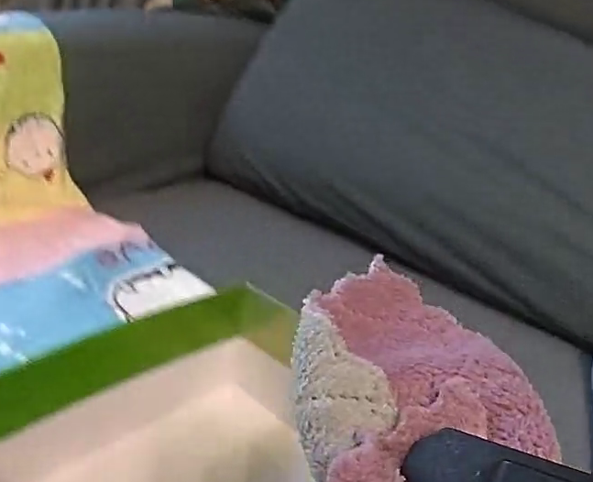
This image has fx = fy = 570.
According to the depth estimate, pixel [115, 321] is 404 millimeters from the camera.
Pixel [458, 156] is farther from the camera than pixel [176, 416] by 276 millimeters.
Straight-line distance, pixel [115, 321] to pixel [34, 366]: 172 millimeters.
